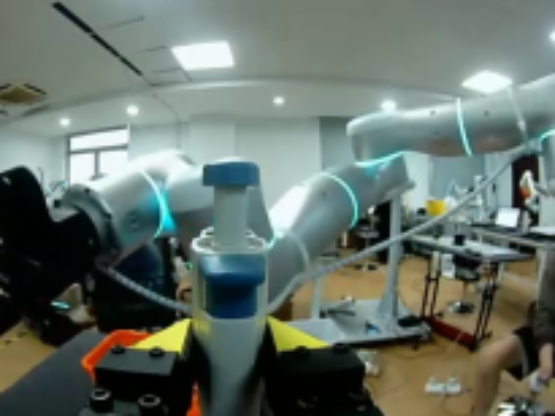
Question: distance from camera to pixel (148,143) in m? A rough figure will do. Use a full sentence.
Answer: The camera sees pixel (148,143) at a depth of 5.2 m.

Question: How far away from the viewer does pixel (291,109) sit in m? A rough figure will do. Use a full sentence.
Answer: The z-distance from the camera to pixel (291,109) is 4.9 m.

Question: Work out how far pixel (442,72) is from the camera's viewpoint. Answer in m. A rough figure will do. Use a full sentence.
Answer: Measured from the camera, pixel (442,72) is 3.1 m away.

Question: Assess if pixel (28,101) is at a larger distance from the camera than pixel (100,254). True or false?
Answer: true

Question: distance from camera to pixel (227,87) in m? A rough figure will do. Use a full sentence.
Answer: The camera sees pixel (227,87) at a depth of 3.7 m.

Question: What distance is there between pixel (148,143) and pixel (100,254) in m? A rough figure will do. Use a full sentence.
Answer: The straight-line distance between pixel (148,143) and pixel (100,254) is 5.6 m.

